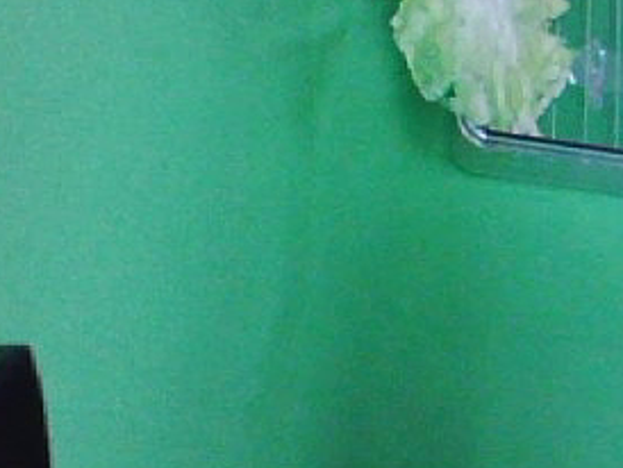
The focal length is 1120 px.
Operator: Now find how far point (212,32) is from point (233,32). Measure in inches.
Robot: 0.3 inches.
Operator: Now find how far point (392,10) is from point (460,107). Measure in inches.
Robot: 3.3 inches.
Operator: Now find how far point (5,42) is from point (585,412). Measure in inches.
Robot: 8.6 inches.
Operator: Where along the depth axis is point (5,42), counting from the camera? Measure in inches.
Robot: 14.5 inches.
Operator: distance camera point (233,32)
Measure in inches.
Robot: 14.8 inches.
Operator: In this image, which is closer: point (464,17) or point (392,10)?
Robot: Point (464,17).
Operator: For this image, determine the depth of point (212,32). Measure in inches.
Robot: 14.8 inches.
